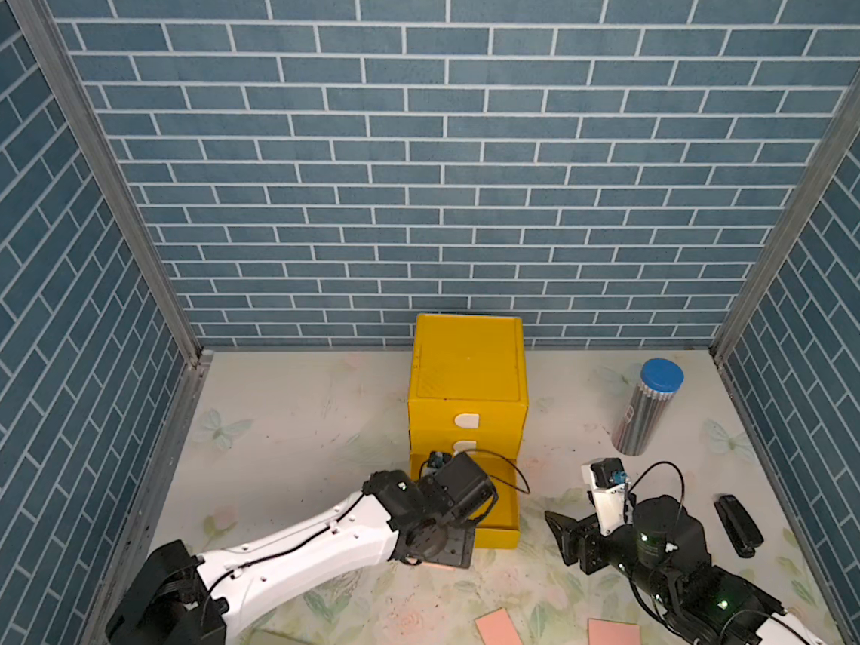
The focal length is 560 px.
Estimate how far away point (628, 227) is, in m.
1.039
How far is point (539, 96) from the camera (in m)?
0.862
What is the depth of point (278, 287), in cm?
113.7
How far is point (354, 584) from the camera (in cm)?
89.7
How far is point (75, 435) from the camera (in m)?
0.869
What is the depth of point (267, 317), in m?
1.208
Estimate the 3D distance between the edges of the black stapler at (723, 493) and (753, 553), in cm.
10.9
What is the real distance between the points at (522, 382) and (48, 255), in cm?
73.2
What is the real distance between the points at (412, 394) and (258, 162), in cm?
47.9
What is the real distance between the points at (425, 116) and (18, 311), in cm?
65.5
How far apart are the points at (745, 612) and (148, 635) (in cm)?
55.7
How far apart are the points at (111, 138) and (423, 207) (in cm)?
52.3
